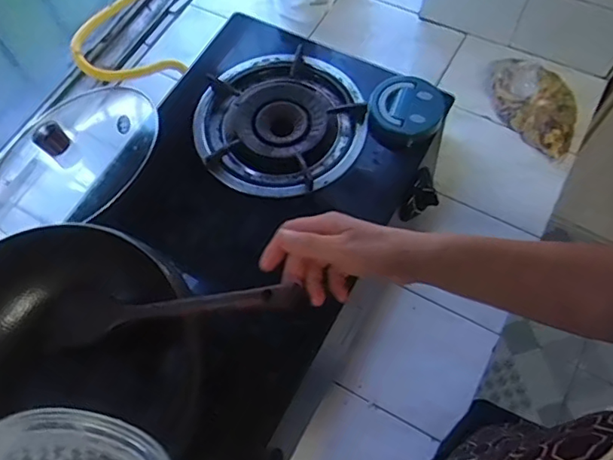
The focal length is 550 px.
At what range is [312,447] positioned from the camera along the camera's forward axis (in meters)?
0.632

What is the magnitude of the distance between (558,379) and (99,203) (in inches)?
45.51

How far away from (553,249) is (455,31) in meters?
0.560

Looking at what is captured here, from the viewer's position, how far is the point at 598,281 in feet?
1.395

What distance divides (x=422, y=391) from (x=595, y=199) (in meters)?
0.774

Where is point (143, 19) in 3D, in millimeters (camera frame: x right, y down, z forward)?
(-266, -344, 901)

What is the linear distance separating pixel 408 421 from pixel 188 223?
355 mm

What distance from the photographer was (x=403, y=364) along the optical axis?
0.670m

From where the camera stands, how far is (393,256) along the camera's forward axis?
1.410ft

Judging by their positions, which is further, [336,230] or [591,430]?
[336,230]

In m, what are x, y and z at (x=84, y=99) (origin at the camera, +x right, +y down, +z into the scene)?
(-0.332, -0.196, 0.824)

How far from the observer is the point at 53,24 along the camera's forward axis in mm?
848

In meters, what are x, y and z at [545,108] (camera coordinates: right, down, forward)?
(0.326, -0.165, 0.760)

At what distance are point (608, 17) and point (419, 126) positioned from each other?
1.069 ft

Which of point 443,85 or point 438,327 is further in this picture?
point 443,85

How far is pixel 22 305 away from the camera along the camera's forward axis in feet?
1.870

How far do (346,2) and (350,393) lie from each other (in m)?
0.631

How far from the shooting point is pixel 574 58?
33.08 inches

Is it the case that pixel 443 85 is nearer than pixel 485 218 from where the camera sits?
No

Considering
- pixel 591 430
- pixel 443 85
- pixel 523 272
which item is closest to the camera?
pixel 591 430

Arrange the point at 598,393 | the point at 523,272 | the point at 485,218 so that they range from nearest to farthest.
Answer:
the point at 523,272
the point at 485,218
the point at 598,393

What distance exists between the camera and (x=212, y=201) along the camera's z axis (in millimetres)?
689

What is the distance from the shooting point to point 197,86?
29.52 inches
